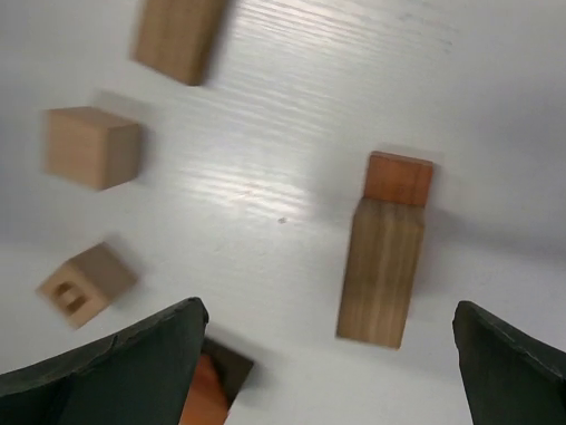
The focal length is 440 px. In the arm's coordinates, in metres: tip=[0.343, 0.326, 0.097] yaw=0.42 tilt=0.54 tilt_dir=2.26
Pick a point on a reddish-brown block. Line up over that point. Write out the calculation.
Reddish-brown block: at (400, 177)
Spot straight below the gripper: (345, 267)
Error right in the picture: about 0.020 m
Error up in the picture: about 0.033 m
Picture right, in the arm's axes = (cos(yaw), sin(yaw)) = (cos(0.42), sin(0.42)) = (0.913, 0.408)
Picture up, in the arm's axes = (-sin(yaw), cos(yaw)) = (-0.408, 0.913)
Move = error right * picture right + error up * picture up = 0.020 * (0.913, 0.408) + 0.033 * (-0.408, 0.913) = (0.005, 0.038) m
Target = tip + move = (0.343, 0.326) + (0.005, 0.038) = (0.348, 0.364) m
Length of the move = sqrt(0.005^2 + 0.038^2) = 0.038 m
Already lined up (within 0.02 m)? 0.038 >= 0.02, so no
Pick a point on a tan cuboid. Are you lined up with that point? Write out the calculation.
Tan cuboid: at (381, 271)
Spot straight below the gripper: (345, 267)
Error right in the picture: about 0.016 m
Error up in the picture: about -0.002 m
Picture right, in the arm's axes = (cos(yaw), sin(yaw)) = (cos(0.42), sin(0.42)) = (0.913, 0.408)
Picture up, in the arm's axes = (-sin(yaw), cos(yaw)) = (-0.408, 0.913)
Move = error right * picture right + error up * picture up = 0.016 * (0.913, 0.408) + (-0.002) * (-0.408, 0.913) = (0.015, 0.005) m
Target = tip + move = (0.343, 0.326) + (0.015, 0.005) = (0.358, 0.331) m
Length of the move = sqrt(0.015^2 + 0.005^2) = 0.016 m
Lined up (within 0.02 m)? 0.016 < 0.02, so yes
